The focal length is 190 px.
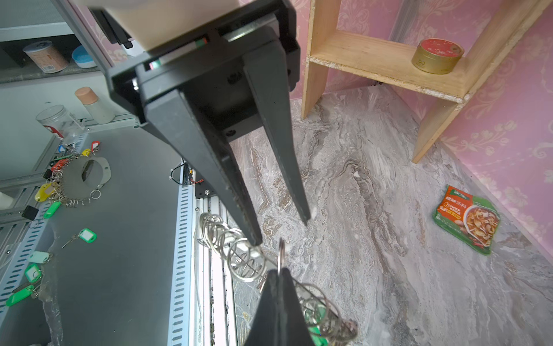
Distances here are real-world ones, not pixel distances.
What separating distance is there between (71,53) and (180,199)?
0.622 metres

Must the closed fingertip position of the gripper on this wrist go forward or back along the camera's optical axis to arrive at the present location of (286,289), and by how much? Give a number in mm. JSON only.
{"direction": "back", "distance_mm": 17}

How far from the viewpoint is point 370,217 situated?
0.506 m

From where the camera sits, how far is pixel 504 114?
19.51 inches

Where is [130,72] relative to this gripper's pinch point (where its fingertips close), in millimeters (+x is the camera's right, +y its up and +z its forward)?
(-73, 96, 3)

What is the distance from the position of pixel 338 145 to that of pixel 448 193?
317 mm

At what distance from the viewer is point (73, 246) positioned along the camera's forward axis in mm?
474

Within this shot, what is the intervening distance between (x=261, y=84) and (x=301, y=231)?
0.442 meters

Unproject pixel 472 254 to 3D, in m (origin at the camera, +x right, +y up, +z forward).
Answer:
(0.452, -0.187, 0.450)

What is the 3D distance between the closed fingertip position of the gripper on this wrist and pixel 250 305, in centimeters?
38.1

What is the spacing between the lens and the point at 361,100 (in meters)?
0.776

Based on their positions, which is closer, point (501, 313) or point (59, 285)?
point (501, 313)

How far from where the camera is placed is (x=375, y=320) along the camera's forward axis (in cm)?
38.5

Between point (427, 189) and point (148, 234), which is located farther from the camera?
point (427, 189)

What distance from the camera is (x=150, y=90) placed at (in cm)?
9.1

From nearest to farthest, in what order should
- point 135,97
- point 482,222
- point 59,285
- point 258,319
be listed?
point 258,319 < point 135,97 < point 59,285 < point 482,222

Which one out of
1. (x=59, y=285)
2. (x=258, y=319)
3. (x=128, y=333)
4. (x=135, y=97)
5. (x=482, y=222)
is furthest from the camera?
(x=482, y=222)

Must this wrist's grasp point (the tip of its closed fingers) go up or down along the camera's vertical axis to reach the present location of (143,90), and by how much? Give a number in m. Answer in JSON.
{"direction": "up", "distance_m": 0.085}

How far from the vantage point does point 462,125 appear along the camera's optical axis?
59.5cm

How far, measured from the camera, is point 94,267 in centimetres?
44.8

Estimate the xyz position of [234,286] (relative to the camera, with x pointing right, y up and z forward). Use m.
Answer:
(-0.094, -0.241, 0.424)

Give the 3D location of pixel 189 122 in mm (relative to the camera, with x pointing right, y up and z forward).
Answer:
(-41, 20, 89)

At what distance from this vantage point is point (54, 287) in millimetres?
427

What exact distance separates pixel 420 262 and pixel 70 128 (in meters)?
1.130

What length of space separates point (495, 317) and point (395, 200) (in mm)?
266

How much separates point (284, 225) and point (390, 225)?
26.9cm

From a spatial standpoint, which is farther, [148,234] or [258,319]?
[148,234]
